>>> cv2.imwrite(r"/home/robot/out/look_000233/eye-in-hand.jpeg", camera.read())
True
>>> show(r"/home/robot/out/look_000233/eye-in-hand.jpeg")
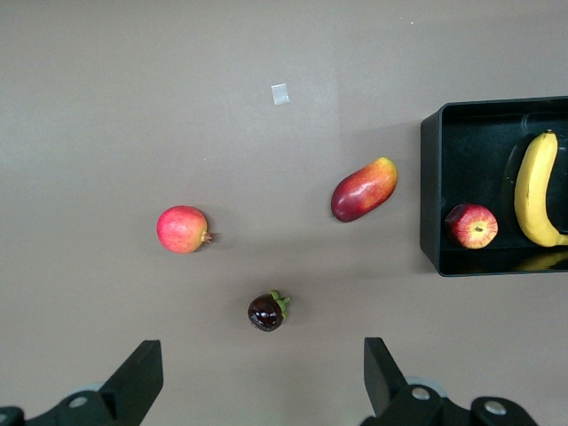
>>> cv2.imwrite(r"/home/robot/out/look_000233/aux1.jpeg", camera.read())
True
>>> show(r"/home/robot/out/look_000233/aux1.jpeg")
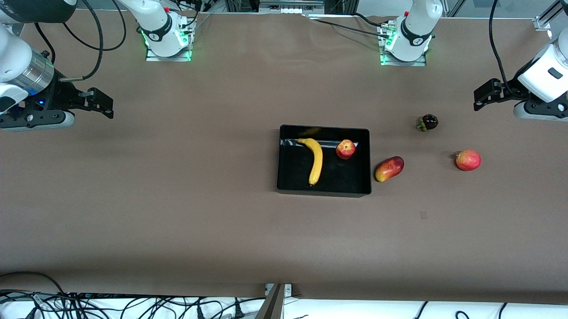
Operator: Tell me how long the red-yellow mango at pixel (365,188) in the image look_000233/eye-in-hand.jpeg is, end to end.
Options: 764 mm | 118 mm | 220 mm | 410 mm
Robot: 118 mm
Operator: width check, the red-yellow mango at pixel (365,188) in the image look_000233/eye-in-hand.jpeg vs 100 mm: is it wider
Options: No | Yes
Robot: No
